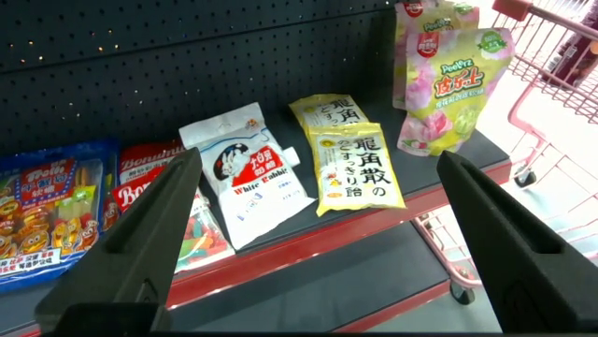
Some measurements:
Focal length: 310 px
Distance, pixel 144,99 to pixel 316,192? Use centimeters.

About 33.0 cm, straight-line.

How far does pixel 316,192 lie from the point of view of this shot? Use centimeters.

The camera is 47.8 cm from pixel 316,192.

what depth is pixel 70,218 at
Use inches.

The depth is 16.4 in.

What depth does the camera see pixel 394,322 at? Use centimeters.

Estimated at 84.4 cm.

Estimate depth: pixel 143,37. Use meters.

Roughly 0.454 m.

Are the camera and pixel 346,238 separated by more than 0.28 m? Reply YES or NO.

YES

